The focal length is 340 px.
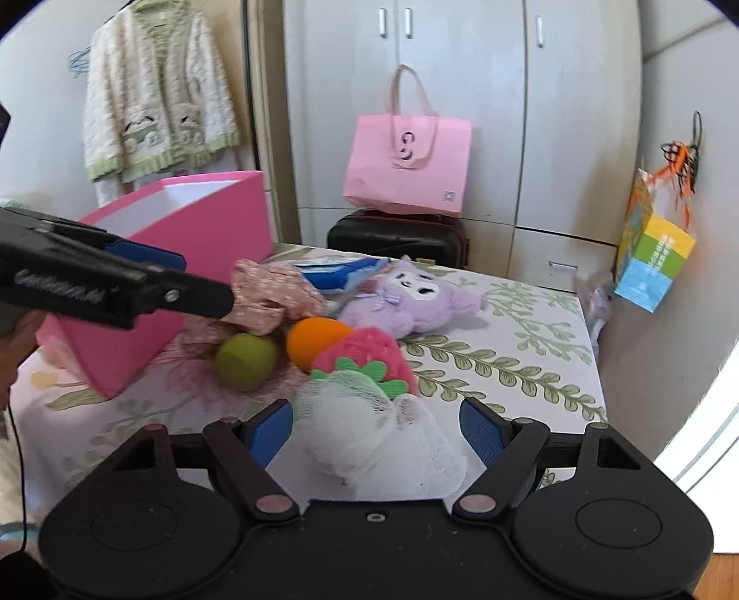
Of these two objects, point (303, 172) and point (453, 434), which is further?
point (303, 172)

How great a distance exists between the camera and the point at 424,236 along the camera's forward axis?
817 millimetres

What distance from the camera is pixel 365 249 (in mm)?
864

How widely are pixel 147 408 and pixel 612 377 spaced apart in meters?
0.990

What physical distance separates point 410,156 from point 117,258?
2.705 ft

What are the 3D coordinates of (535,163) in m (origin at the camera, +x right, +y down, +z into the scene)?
(0.439, -0.449, 0.806)

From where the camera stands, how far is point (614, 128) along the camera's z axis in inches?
26.12

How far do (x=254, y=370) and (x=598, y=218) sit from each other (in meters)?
1.017

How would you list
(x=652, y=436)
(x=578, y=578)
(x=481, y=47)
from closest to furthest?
(x=578, y=578), (x=652, y=436), (x=481, y=47)

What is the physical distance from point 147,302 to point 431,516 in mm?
121

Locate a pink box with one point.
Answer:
[172, 245]

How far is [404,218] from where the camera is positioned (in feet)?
2.896

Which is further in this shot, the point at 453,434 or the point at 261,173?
the point at 261,173

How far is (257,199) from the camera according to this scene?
36.7 cm

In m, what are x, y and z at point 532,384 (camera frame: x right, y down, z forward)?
(0.115, 0.044, 0.234)

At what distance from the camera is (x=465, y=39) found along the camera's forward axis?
0.657 m

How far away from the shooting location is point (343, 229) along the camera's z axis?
0.880m

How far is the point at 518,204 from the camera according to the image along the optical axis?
0.891m

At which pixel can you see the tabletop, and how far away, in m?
(531, 351), 0.265 m
